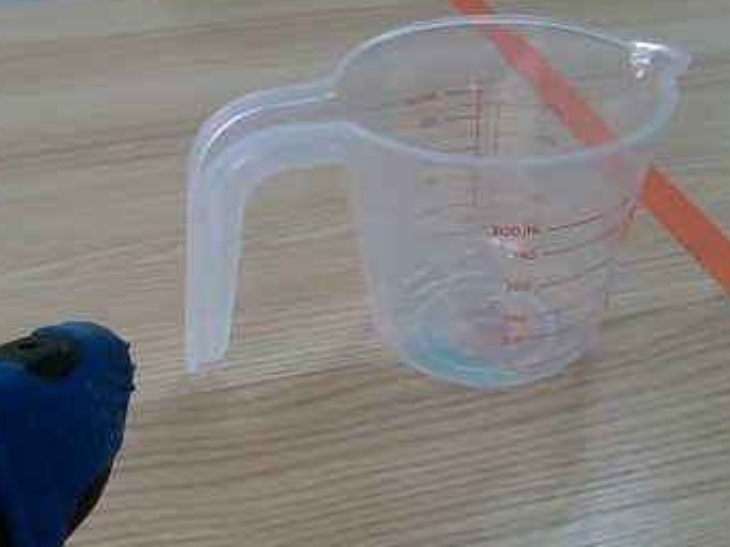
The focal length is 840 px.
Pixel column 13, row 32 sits 0.521 m from the camera.
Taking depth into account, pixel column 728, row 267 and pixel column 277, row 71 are 0.261 m apart.
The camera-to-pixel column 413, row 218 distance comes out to 0.219 m.
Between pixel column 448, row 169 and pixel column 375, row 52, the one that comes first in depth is pixel column 448, row 169.
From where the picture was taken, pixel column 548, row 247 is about 0.221 m away.
